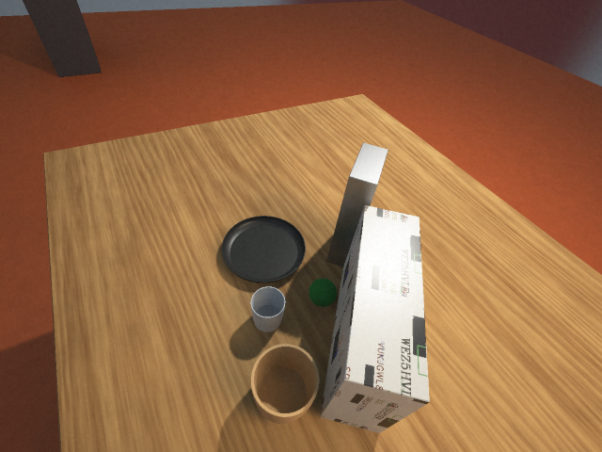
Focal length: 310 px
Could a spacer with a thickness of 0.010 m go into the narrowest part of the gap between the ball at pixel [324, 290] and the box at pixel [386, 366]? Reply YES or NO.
NO

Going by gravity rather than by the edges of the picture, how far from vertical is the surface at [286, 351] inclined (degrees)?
Roughly 2 degrees

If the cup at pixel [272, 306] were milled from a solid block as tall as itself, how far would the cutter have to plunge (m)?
Roughly 0.050 m

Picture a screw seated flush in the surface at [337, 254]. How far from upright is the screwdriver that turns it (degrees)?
Roughly 90 degrees

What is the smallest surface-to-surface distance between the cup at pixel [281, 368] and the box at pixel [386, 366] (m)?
Roughly 0.014 m

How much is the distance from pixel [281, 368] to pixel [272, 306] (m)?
Roughly 0.095 m

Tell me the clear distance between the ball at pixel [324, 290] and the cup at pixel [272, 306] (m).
Roughly 0.048 m

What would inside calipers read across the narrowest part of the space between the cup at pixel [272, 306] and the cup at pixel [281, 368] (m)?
Roughly 0.044 m

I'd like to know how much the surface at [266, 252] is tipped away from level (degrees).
Roughly 0 degrees

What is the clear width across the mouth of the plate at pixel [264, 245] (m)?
Roughly 0.147 m

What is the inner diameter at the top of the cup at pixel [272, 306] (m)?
Roughly 0.047 m

